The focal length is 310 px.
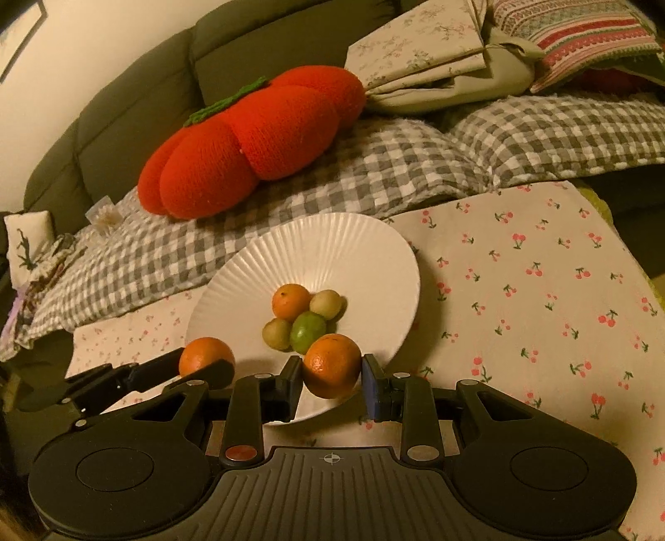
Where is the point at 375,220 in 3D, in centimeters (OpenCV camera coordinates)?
(3.8, -6.1, 27.3)

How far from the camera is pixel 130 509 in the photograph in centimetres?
3.4

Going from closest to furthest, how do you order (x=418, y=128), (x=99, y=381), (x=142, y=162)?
(x=99, y=381), (x=418, y=128), (x=142, y=162)

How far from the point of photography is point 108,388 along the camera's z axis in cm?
15.7

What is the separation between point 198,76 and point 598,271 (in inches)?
38.53

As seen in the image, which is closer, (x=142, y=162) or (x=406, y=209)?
(x=406, y=209)

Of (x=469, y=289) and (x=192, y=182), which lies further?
(x=192, y=182)

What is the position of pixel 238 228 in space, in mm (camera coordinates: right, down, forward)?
(-116, -73, 362)

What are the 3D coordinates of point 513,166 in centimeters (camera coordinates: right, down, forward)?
(19.1, -12.9, 27.3)

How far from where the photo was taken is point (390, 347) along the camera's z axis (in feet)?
0.620

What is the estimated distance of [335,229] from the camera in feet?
0.976

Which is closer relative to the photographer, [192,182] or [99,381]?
[99,381]

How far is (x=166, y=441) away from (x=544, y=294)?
0.251 meters

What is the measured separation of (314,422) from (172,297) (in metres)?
0.283

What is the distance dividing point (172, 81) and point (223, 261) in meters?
0.729

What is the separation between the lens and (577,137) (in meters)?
0.259

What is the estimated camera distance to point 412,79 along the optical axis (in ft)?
1.258

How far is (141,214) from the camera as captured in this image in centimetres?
50.6

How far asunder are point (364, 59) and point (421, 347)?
53.5 centimetres

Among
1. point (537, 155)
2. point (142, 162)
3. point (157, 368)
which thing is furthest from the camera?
point (142, 162)

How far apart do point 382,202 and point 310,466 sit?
29.1cm

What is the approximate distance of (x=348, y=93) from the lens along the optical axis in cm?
34.1

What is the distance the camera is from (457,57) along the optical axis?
324 millimetres
